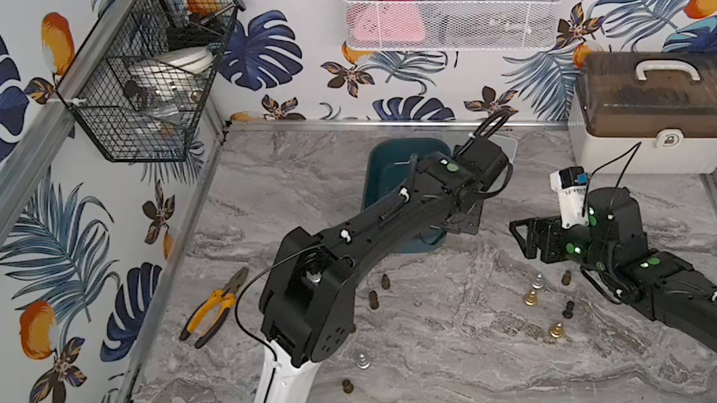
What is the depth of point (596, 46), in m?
1.11
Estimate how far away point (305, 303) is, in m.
0.55
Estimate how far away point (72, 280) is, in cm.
76.9
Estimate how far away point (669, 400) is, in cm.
84.4
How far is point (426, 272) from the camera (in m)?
0.99
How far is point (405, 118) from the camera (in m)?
1.28
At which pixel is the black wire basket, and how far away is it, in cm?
(140, 82), 82.8 cm
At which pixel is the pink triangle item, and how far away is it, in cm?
(397, 21), 90.1 cm
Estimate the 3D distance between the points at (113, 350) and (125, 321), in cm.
5.4
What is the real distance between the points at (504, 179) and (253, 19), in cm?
64.9
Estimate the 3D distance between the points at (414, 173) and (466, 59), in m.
0.56
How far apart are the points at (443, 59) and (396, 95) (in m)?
0.16
